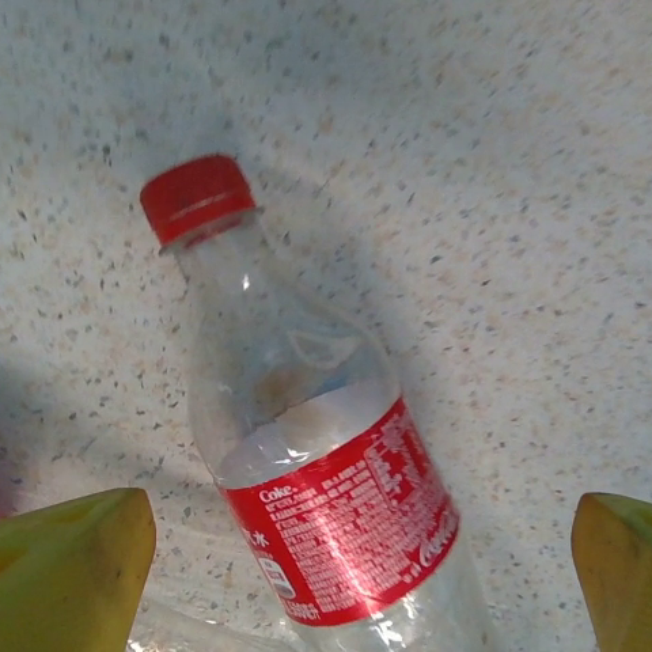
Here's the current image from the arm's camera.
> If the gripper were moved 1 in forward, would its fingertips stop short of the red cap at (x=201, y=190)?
yes
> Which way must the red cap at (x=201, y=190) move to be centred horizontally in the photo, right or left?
right
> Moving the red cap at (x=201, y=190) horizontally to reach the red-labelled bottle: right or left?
right
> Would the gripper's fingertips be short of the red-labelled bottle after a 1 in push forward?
yes
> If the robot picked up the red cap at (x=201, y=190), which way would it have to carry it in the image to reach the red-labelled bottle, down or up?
down
